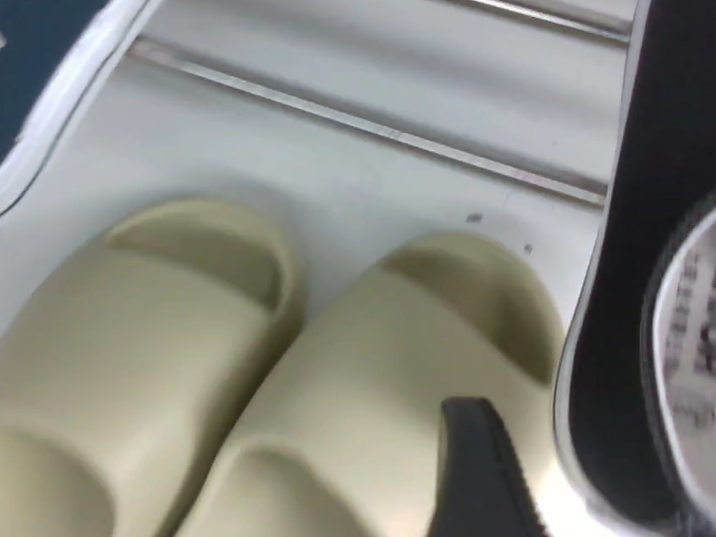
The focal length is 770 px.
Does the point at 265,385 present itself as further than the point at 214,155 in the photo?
No

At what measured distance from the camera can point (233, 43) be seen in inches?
13.92

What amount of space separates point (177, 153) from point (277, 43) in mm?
68

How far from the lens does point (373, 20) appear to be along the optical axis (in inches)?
13.82

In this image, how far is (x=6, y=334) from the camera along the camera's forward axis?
288 mm

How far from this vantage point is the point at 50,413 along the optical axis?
0.254 metres

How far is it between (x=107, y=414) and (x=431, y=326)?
0.376 feet

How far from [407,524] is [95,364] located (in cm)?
11.8

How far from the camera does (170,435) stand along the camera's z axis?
268mm

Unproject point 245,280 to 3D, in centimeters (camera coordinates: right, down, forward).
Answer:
(-4.5, 0.5, 30.9)

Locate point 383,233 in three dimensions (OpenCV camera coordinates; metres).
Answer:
(0.010, -0.015, 0.327)

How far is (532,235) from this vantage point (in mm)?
323

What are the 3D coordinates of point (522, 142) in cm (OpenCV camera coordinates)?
(6.8, -5.3, 33.0)

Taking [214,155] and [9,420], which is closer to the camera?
[9,420]

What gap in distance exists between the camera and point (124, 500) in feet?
0.853

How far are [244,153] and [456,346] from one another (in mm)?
134

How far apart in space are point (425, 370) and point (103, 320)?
116mm

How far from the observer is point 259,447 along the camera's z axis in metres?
0.254

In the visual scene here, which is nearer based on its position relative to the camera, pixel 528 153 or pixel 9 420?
pixel 9 420

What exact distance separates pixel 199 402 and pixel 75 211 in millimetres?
127
